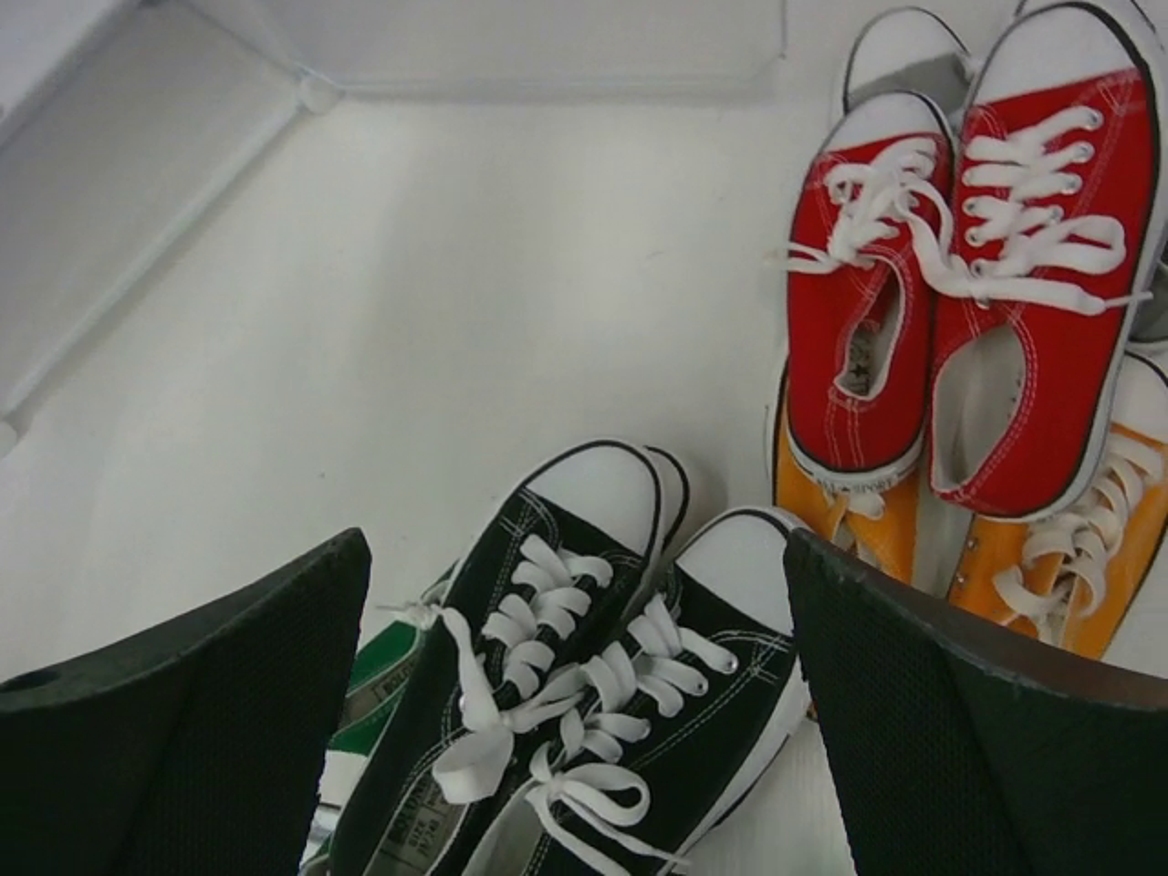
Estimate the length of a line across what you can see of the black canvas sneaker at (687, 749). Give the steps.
Real size: about 9.0 cm
Edges: (592, 659), (741, 800)
Size in the image = sqrt((741 - 592)^2 + (800 - 659)^2) = 205 px
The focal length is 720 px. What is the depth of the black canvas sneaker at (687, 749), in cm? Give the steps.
Distance from the camera = focal length * real size / size in the image = 720 * 9.0 / 205 = 31.6 cm
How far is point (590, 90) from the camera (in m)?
0.552
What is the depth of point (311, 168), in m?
0.603
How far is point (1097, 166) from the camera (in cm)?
30.7
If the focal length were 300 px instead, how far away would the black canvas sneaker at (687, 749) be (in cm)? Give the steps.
Distance from the camera = focal length * real size / size in the image = 300 * 9.0 / 205 = 13.2 cm
